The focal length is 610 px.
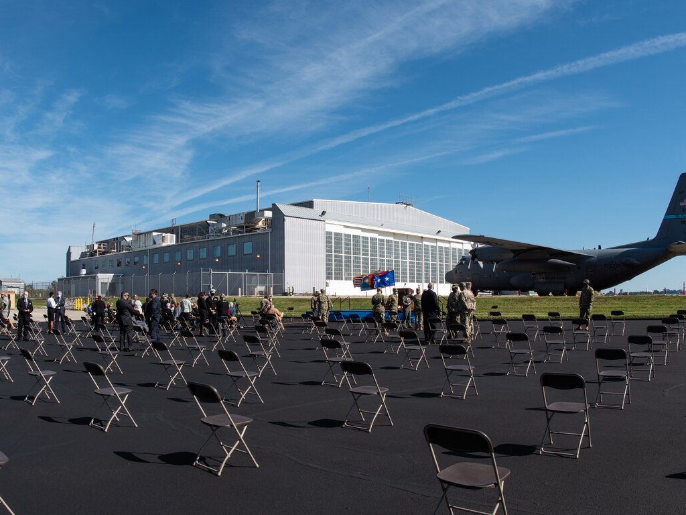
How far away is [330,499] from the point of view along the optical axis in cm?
530

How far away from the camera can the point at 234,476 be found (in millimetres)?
6021

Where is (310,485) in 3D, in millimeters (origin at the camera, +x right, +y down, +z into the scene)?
(-316, 2194, 5710)

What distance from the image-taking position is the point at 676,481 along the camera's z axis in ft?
18.7

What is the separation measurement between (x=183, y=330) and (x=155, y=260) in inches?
1677

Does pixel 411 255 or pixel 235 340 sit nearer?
pixel 235 340

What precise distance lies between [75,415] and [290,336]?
13592mm

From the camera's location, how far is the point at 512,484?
18.7ft

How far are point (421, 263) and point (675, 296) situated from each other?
106ft

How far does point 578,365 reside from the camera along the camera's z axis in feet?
46.1

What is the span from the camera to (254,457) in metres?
6.70

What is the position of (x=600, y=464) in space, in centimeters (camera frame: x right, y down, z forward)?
(268, 217, 631)

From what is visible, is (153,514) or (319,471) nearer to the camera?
(153,514)

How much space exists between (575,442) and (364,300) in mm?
36181

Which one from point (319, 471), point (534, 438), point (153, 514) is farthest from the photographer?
point (534, 438)

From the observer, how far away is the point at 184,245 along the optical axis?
2407 inches

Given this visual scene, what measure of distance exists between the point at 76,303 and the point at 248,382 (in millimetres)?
34368

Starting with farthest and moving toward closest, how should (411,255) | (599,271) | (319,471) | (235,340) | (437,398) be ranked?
1. (411,255)
2. (599,271)
3. (235,340)
4. (437,398)
5. (319,471)

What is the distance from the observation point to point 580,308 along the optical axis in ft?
75.4

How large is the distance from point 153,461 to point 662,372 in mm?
10724

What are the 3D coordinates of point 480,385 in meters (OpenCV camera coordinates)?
(2.58, 2.45, 11.40)

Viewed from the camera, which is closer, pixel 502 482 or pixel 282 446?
pixel 502 482

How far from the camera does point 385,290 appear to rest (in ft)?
163
